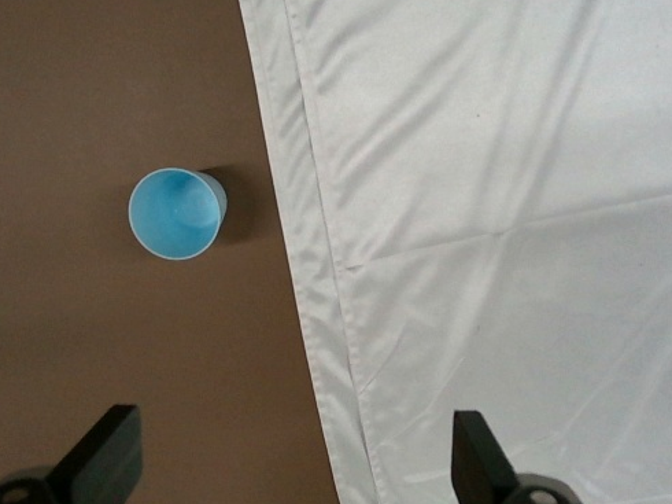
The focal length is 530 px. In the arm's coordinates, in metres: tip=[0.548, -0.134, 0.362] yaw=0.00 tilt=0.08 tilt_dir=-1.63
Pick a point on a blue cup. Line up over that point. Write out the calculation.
Blue cup: pixel (177, 205)
Spot straight below the gripper: (323, 235)
Offset right in the picture: about -0.142 m
Offset up in the picture: about 0.032 m
Picture right, in the arm's axes = (cos(yaw), sin(yaw)) = (cos(0.00), sin(0.00)) = (1.000, 0.000)
Picture up, in the arm's axes = (-sin(yaw), cos(yaw)) = (0.000, 1.000)
Move = offset right * picture right + offset up * picture up = -0.142 * (1.000, 0.000) + 0.032 * (0.000, 1.000) = (-0.142, 0.032) m
Goal = tip + move = (0.548, -0.134) + (-0.142, 0.032) = (0.406, -0.102) m
Length of the move = sqrt((-0.142)^2 + 0.032^2) = 0.146 m
Lined up before moving (within 0.02 m)? 0.146 >= 0.02, so no
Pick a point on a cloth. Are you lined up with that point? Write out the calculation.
Cloth: pixel (512, 88)
Spot straight below the gripper: (323, 235)
Offset right in the picture: about 0.181 m
Offset up in the picture: about 0.138 m
Picture right, in the arm's axes = (cos(yaw), sin(yaw)) = (cos(0.00), sin(0.00)) = (1.000, 0.000)
Picture up, in the arm's axes = (-sin(yaw), cos(yaw)) = (0.000, 1.000)
Move = offset right * picture right + offset up * picture up = 0.181 * (1.000, 0.000) + 0.138 * (0.000, 1.000) = (0.181, 0.138) m
Goal = tip + move = (0.548, -0.134) + (0.181, 0.138) = (0.729, 0.004) m
Length of the move = sqrt(0.181^2 + 0.138^2) = 0.228 m
Lined up (within 0.02 m)? 0.228 >= 0.02, so no
